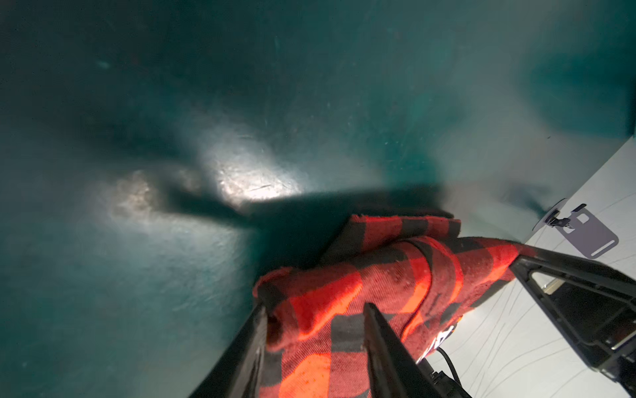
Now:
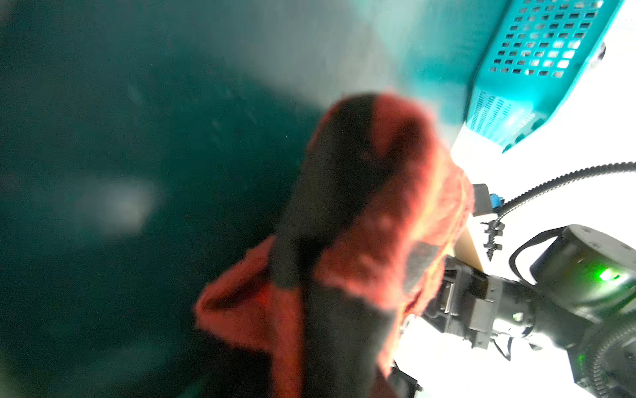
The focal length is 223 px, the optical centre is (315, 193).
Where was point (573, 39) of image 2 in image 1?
out of view
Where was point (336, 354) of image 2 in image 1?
moved
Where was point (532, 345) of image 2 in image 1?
out of view
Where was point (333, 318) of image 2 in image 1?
moved
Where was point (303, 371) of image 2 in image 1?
moved
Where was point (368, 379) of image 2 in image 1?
moved
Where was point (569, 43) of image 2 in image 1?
out of view
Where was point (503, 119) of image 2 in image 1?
out of view
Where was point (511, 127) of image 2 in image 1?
out of view
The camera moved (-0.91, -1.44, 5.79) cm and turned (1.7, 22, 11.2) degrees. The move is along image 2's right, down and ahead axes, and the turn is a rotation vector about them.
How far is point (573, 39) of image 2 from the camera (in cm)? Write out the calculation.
In image 1: out of view, so can't triangulate
Estimated depth ≈ 25.1 cm
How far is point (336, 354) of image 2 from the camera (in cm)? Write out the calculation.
In image 1: it moved, so can't triangulate
Estimated depth ≈ 5.5 cm
